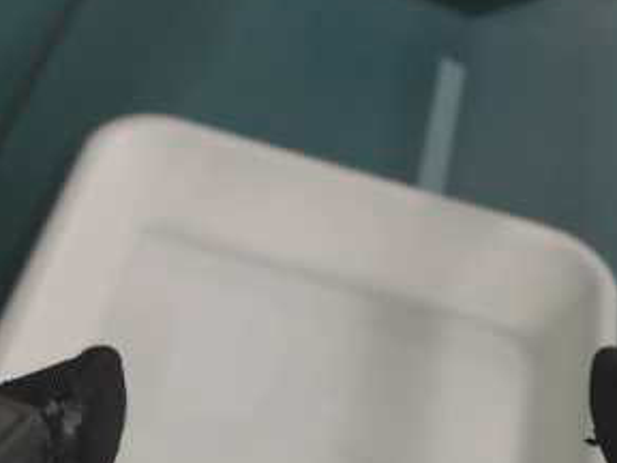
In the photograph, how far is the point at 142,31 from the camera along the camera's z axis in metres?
0.654

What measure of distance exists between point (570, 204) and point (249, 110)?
15.5 centimetres

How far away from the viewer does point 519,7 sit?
2.422 ft

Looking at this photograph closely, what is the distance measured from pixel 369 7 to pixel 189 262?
21.4 centimetres

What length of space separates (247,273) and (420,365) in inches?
3.16

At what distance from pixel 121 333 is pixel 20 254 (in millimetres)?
54

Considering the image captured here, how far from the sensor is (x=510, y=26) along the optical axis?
0.723 metres

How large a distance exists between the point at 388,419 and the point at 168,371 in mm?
87

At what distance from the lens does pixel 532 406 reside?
1.777 ft

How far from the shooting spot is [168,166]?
567 mm

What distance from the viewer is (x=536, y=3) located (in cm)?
74.3

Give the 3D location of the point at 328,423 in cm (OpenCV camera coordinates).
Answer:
(0.8, 7.3, 51.6)

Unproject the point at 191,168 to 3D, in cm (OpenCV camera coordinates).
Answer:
(-4.8, -2.6, 56.8)

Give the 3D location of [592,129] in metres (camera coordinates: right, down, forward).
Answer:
(0.142, -0.051, 0.678)

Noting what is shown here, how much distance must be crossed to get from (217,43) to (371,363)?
0.196 m

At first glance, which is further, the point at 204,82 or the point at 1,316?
the point at 204,82

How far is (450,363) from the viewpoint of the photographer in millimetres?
553

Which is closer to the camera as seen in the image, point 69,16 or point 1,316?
point 1,316

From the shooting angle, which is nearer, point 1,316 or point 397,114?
point 1,316

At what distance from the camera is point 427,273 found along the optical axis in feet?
1.864

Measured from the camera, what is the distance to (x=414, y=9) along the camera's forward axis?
715 millimetres
